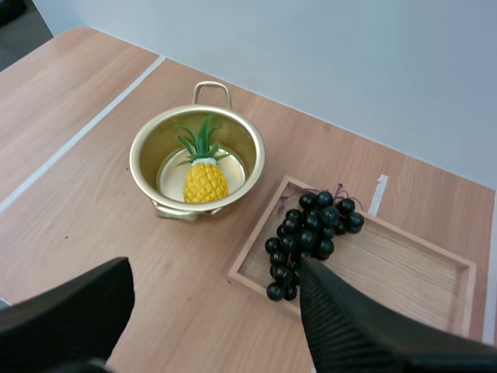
(1) For the round gold metal pot, is its width over 7 cm? Write 1 for yes and 0 for no.
Solution: 1
(2) How far off is the wooden tray from whoever took this picture in centimeters?
Solution: 37.1 cm
